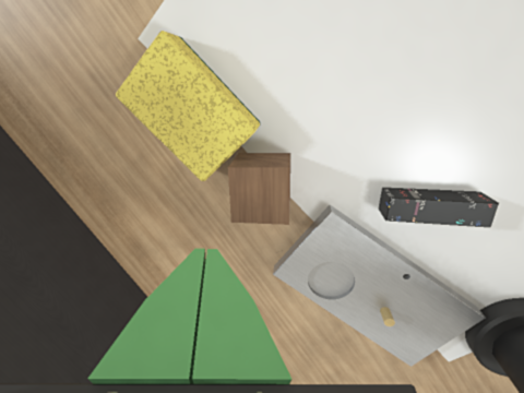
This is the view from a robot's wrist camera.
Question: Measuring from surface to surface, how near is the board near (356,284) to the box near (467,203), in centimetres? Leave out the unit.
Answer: 2.4

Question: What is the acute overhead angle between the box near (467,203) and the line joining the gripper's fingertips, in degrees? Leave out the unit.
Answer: 2

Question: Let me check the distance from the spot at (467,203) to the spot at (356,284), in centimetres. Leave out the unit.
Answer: 12.4

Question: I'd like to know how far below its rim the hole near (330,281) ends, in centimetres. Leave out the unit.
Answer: 0.5

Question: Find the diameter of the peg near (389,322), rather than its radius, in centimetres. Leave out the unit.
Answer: 1.0

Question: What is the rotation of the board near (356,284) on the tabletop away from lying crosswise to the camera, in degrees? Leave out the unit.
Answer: 35

